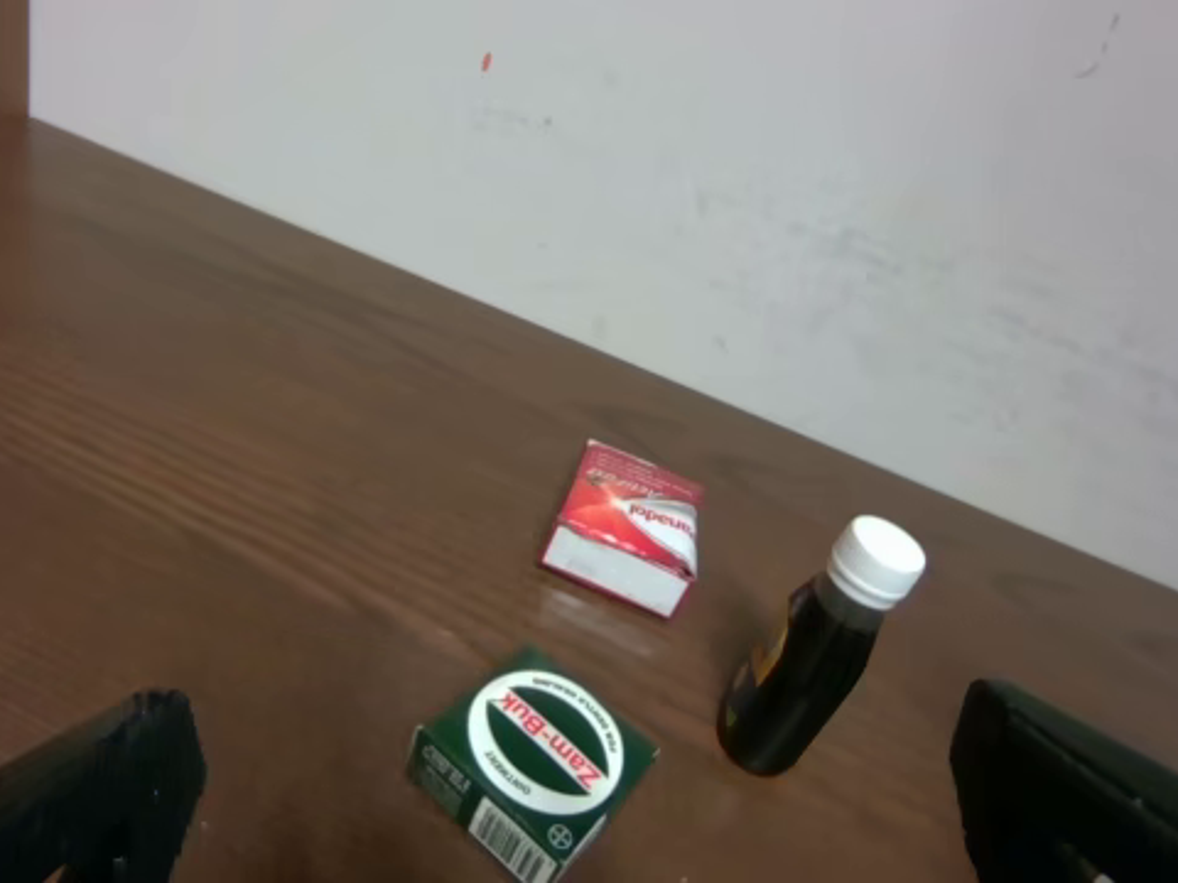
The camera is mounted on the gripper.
> Does dragging the white cap at <877, 555> leftward take it away from the middle of the image?
A. yes
B. no
B
> Is it a mistake to try to cover the red box at <619, 548> with a cloth cut exactly to the outline of the white cap at <877, 555>?
A. yes
B. no
A
> Splitting the image down the middle, would the left piece hold more or less of the dark bottle at <801, 673> than the right piece?
A. less
B. more
A
> Would the white cap at <877, 555> overhang the gripper less than the red box at <619, 548> does?
A. yes
B. no
A
